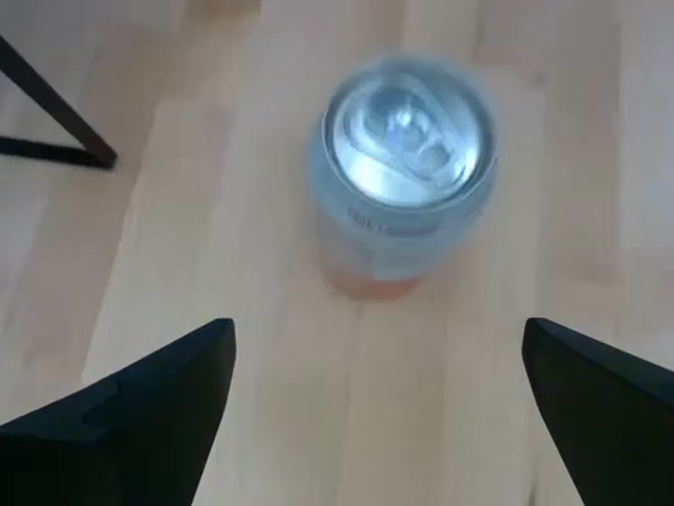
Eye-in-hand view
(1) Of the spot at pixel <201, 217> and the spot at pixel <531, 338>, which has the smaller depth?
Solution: spot at pixel <531, 338>
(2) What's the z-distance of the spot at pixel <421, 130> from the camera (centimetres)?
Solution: 14.2
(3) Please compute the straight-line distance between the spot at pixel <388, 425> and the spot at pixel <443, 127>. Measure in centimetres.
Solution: 15.8
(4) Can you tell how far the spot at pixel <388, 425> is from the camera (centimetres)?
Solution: 23.5
